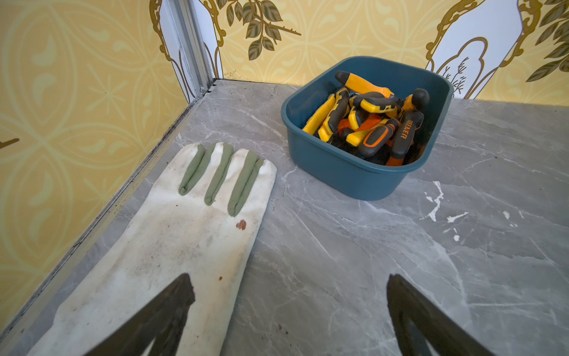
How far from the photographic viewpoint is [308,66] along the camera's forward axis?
421 mm

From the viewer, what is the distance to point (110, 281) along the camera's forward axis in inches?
6.59

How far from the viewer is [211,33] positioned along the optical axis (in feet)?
1.326

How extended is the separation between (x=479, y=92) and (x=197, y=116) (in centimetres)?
55.8

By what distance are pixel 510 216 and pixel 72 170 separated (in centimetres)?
50.1

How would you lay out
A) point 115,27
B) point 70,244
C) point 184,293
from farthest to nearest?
point 115,27
point 70,244
point 184,293

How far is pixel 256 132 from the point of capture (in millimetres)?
315

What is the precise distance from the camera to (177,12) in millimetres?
357

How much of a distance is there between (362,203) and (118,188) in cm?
34.1

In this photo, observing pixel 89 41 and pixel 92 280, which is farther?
pixel 89 41

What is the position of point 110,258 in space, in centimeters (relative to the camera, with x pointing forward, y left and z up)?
(18.0, 16.0, -7.4)

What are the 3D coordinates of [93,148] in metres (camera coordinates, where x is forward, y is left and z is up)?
(0.255, 0.248, 0.028)

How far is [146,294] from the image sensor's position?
162mm

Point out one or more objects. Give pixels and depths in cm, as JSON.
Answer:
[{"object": "tub", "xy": [338, 172], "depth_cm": 21.0}]

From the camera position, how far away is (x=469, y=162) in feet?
0.888

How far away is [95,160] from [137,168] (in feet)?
0.208

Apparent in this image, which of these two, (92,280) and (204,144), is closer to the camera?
(92,280)

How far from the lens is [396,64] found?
1.058 ft
